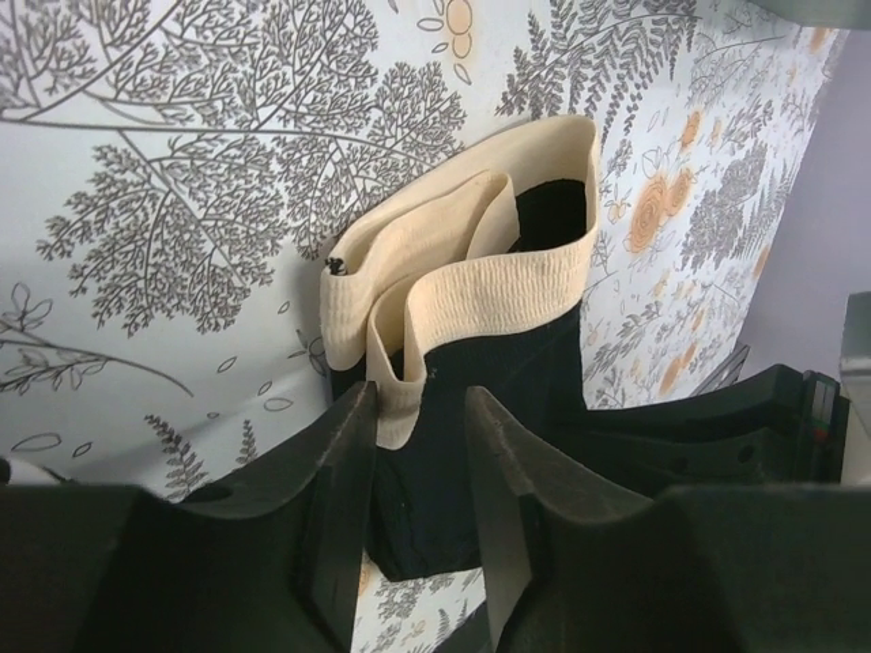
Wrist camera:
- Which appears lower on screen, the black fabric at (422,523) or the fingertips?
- the black fabric at (422,523)
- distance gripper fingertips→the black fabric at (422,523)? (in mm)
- 99 mm
